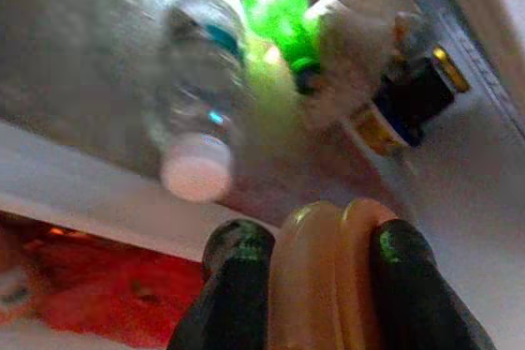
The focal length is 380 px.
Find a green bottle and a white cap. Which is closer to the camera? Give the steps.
Green bottle: pixel (274, 16), depth ≈ 35.2 cm
White cap: pixel (197, 163), depth ≈ 16.4 cm
Compare the depths: 16.4 < 35.2
Closer to the camera: white cap
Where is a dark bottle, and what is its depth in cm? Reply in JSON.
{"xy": [426, 322], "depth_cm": 6.1}
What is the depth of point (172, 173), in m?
0.163
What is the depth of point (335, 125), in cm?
41.8
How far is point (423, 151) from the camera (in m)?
0.471
